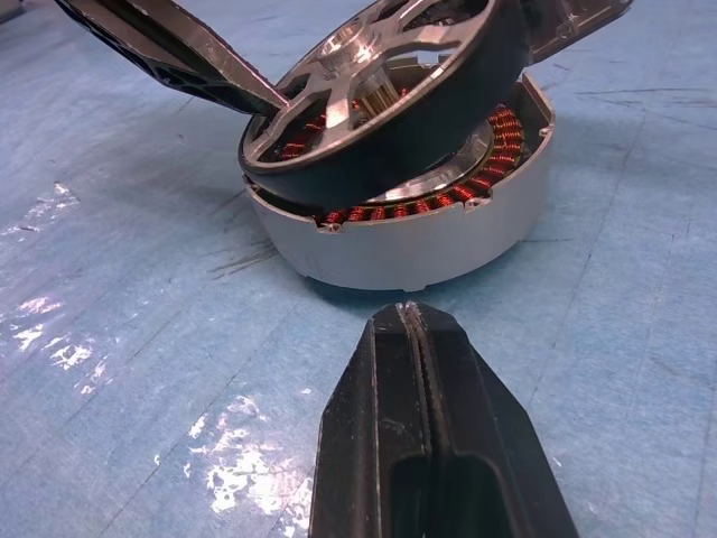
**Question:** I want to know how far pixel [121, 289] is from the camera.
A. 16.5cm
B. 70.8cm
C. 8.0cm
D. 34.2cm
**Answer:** A

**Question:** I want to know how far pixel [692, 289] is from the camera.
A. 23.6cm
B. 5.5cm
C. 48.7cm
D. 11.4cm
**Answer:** D

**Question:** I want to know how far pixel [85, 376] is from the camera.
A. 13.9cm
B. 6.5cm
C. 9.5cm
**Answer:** A

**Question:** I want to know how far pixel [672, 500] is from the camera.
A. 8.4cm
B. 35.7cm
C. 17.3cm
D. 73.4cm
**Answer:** A

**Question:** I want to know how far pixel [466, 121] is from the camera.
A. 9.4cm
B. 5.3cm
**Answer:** A

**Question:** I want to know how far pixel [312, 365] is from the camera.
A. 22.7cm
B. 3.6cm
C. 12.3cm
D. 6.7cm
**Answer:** C

